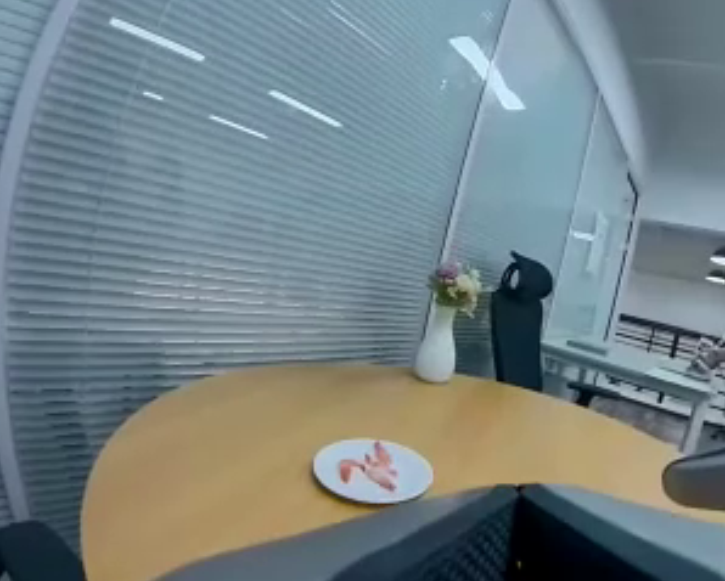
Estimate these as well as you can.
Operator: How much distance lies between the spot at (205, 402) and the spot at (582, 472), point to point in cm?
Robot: 59.7
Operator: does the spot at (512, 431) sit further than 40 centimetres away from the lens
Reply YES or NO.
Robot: YES
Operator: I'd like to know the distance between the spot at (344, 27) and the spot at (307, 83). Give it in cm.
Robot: 17.5
